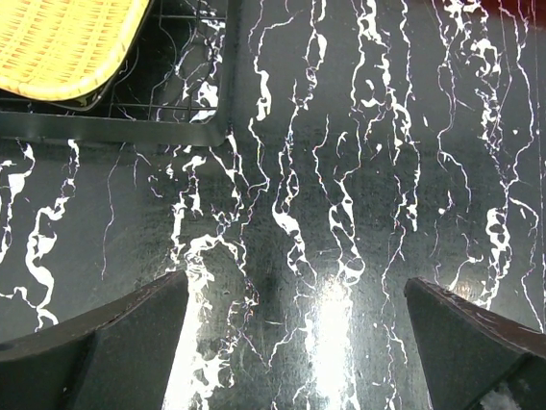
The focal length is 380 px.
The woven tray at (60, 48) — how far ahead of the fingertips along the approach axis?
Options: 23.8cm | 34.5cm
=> 23.8cm
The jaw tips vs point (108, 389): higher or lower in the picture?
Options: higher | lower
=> higher
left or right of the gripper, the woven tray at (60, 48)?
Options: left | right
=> left
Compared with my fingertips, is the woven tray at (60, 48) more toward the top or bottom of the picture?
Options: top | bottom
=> top
